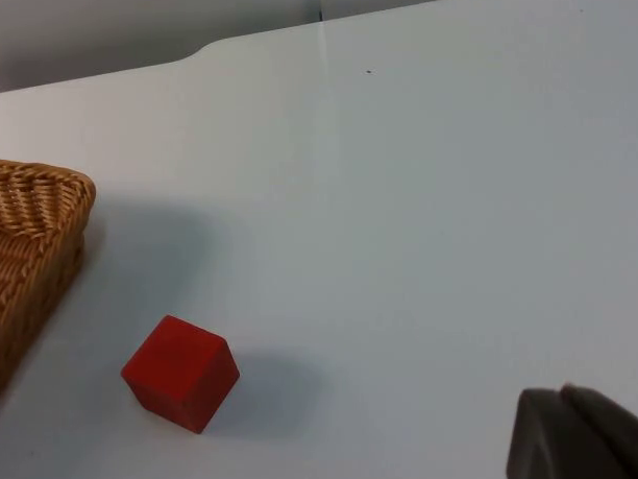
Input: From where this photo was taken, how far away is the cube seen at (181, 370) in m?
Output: Approx. 0.391m
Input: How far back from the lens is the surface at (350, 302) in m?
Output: Approx. 0.472m
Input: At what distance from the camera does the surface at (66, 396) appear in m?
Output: Approx. 0.448m
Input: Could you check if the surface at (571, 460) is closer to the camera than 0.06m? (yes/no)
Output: No
